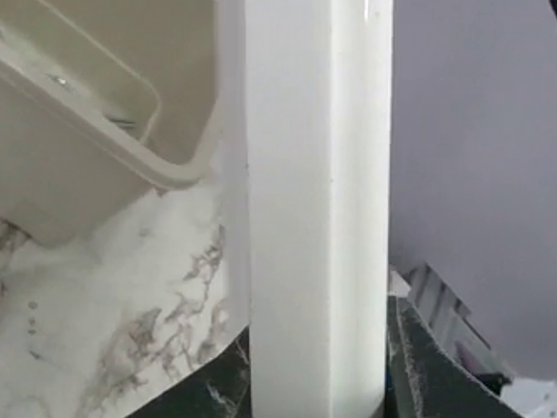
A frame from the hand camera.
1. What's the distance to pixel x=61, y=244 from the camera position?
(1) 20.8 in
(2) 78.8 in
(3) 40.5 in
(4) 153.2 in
(1)
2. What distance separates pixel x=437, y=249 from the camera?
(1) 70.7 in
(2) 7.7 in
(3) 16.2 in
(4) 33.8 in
(4)
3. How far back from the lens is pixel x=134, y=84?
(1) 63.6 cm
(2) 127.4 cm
(1)
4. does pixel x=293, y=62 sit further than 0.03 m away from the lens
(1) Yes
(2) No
(1)
